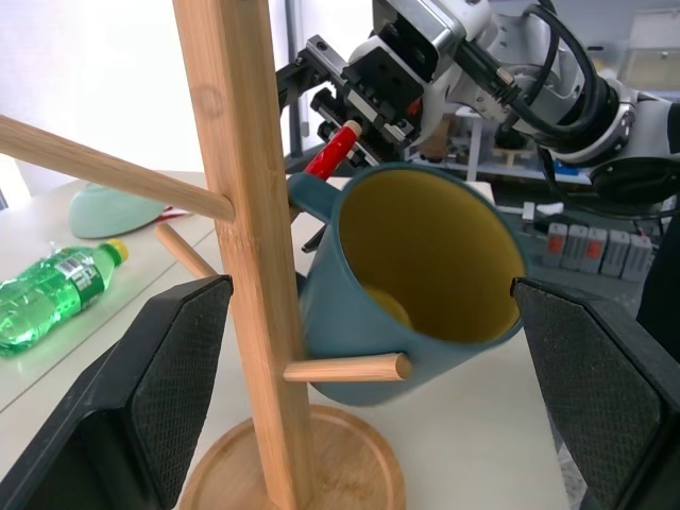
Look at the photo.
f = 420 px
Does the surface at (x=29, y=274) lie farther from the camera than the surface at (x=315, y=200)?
Yep.
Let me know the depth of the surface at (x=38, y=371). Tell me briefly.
0.354 metres, roughly.
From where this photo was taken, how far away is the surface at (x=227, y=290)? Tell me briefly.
About 0.105 metres.
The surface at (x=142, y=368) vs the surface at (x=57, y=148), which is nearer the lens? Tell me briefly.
The surface at (x=142, y=368), by the look of it.
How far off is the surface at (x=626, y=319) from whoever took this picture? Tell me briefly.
0.073 metres from the camera.
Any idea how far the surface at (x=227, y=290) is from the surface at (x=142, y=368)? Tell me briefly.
roughly 0.044 metres
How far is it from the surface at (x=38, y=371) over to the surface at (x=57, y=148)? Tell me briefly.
It comes to 0.333 metres.
